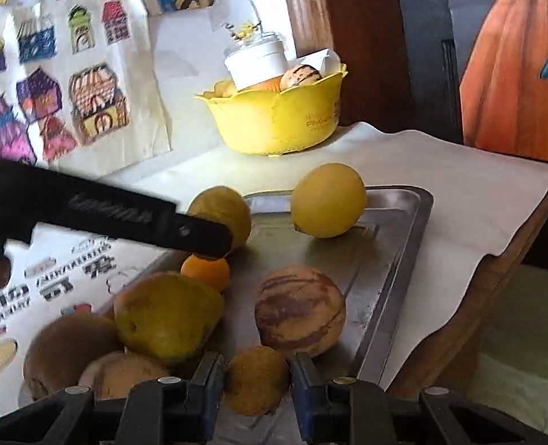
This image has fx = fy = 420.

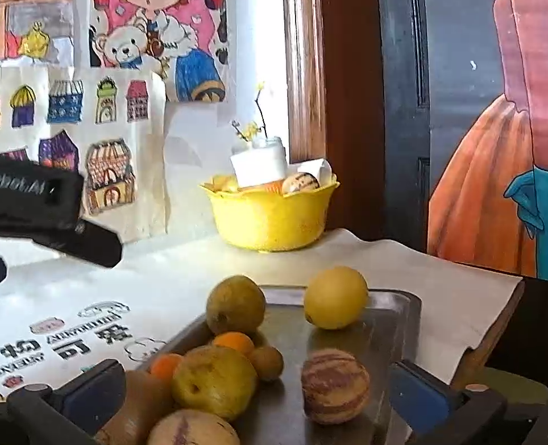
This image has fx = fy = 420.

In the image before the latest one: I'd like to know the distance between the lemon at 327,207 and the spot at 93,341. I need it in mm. about 185 millimeters
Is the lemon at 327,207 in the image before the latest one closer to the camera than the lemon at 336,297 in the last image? yes
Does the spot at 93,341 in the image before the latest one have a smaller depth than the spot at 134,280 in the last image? yes
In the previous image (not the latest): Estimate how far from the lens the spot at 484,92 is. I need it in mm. about 670 millimeters
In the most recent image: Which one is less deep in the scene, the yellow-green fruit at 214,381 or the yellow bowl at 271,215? the yellow-green fruit
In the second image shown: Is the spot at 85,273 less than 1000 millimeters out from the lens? yes
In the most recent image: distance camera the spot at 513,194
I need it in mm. about 714 millimeters
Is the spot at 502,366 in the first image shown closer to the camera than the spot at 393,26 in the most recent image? yes
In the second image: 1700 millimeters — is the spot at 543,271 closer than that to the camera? yes
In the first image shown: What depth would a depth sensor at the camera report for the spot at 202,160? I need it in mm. about 613 millimeters
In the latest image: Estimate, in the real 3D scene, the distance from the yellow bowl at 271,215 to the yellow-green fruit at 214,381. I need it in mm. about 359 millimeters
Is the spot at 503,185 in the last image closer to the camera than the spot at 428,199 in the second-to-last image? no
